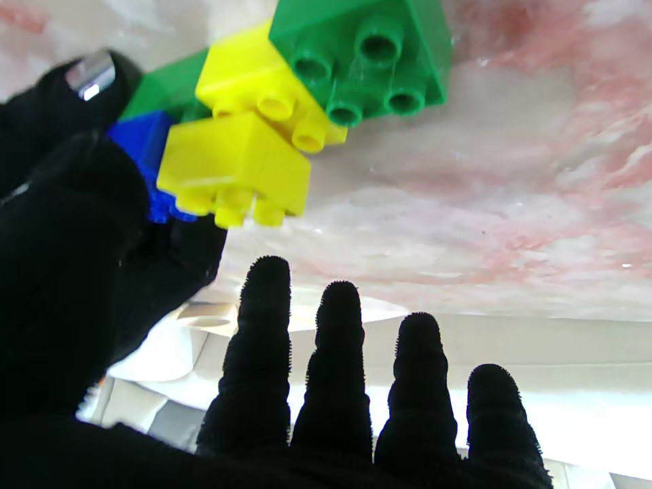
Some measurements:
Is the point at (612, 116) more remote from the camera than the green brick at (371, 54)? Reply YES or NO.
YES

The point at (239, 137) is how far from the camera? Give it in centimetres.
9.9 cm

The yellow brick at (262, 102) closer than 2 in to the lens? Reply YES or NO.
NO

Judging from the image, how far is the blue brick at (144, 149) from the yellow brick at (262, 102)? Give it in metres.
0.037 m

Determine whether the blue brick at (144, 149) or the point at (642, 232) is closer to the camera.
the blue brick at (144, 149)

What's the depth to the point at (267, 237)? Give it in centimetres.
27.5 cm

